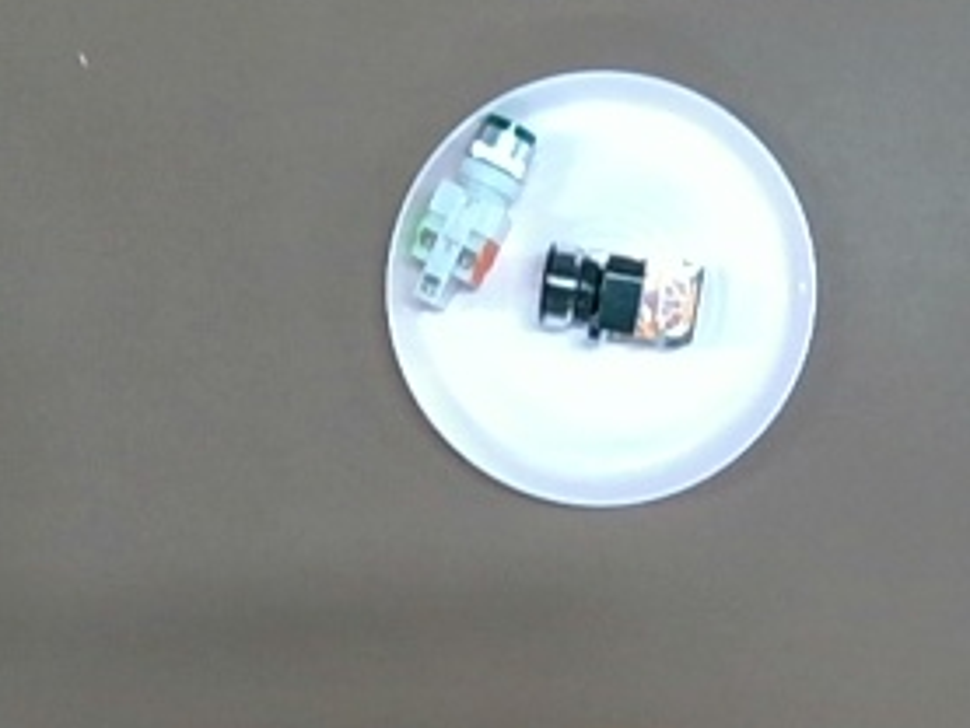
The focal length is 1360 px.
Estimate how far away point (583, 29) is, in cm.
58.6
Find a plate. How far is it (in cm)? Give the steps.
Location: (649, 173)
Opposite edges: (600, 71), (600, 505)
Apparent span = 505 - 71 = 434 px
True span ≈ 18.6 cm
Depth = focal length * true span / apparent span = 1360 * 18.6 / 434 = 58.3 cm
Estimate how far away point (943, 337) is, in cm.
59.4
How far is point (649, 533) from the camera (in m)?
0.608
